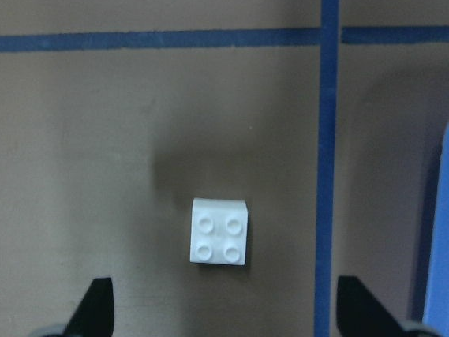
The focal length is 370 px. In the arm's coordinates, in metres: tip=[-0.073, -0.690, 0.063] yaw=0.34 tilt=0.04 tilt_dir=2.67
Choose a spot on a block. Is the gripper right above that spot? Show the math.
Block: at (218, 220)
Where the gripper would land: (223, 240)
Error right in the picture ≈ -0.002 m
Error up in the picture ≈ 0.011 m
Picture right, in the arm's axes = (cos(yaw), sin(yaw)) = (cos(0.34), sin(0.34)) = (0.943, 0.333)
Picture up, in the arm's axes = (-sin(yaw), cos(yaw)) = (-0.333, 0.943)
Move = error right × picture right + error up × picture up = -0.002 × (0.943, 0.333) + 0.011 × (-0.333, 0.943) = (-0.006, 0.010) m
Goal = tip + move = (-0.073, -0.690) + (-0.006, 0.010) = (-0.079, -0.680) m
Length of the move = √((-0.006)² + 0.010²) = 0.012 m
Lined up (within 0.02 m)? 0.012 < 0.02, so yes
